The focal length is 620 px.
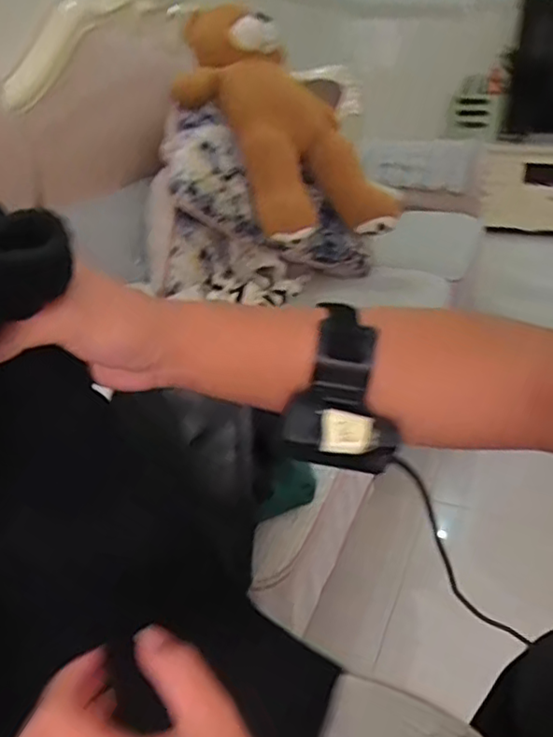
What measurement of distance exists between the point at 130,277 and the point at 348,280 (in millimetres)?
544

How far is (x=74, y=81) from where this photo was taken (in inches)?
67.73

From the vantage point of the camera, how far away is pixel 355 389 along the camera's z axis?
0.372 metres

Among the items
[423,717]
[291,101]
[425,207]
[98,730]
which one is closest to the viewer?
[98,730]

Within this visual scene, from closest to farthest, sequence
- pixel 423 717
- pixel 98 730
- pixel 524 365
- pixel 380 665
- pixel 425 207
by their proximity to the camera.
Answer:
pixel 98 730 < pixel 524 365 < pixel 423 717 < pixel 380 665 < pixel 425 207

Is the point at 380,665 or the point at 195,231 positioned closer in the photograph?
the point at 380,665

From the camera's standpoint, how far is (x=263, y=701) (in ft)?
1.627

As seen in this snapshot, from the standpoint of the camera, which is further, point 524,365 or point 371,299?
point 371,299

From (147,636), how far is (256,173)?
1.331m

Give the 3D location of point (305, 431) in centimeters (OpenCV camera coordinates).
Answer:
(1.7, 3.6, 35.0)

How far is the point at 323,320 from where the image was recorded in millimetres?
382

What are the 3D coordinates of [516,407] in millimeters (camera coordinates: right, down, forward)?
(148, 24, 375)

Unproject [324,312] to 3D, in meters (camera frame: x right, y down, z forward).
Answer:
(0.030, -0.035, 0.385)

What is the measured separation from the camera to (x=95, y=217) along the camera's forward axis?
1.438 metres

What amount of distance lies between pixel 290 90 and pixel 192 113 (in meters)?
0.248

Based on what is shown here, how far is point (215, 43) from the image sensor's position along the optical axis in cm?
140.4

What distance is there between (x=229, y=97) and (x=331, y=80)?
2.654ft

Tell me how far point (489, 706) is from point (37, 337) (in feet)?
1.831

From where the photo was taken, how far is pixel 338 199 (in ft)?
4.826

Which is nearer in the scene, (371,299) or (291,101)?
(291,101)

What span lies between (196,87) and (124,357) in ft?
4.001

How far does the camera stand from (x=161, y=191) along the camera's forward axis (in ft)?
4.357

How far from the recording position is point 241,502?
71.8 centimetres
